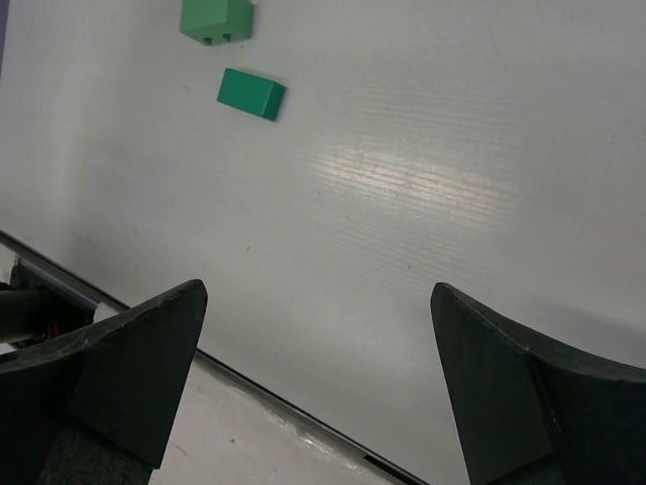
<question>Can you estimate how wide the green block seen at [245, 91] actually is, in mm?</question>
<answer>around 29 millimeters</answer>
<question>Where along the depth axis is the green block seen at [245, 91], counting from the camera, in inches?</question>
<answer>around 13 inches</answer>
